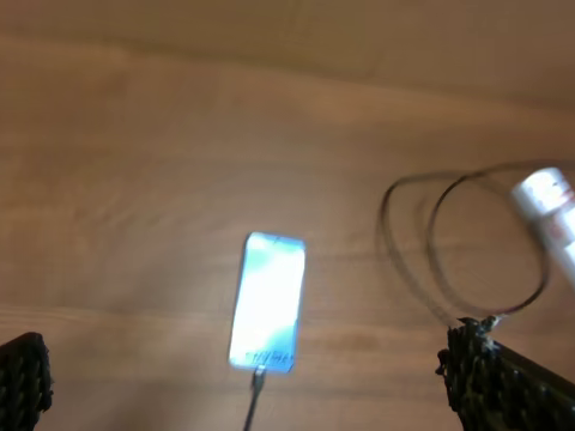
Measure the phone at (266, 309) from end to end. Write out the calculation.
Real span ≈ 15.9 cm
Opposite edges: (260, 367), (276, 235)
Span in the image = √((276 − 260)² + (367 − 235)²) = 133 px
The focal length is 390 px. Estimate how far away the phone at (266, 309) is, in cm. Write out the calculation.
Distance from the camera = focal length × real span / span in the image = 390 × 15.9 / 133 = 46.6 cm
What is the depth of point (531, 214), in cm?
56.2
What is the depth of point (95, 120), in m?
0.52
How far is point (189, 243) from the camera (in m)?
0.49
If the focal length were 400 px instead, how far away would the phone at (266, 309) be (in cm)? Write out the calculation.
Distance from the camera = focal length × real span / span in the image = 400 × 15.9 / 133 = 47.8 cm
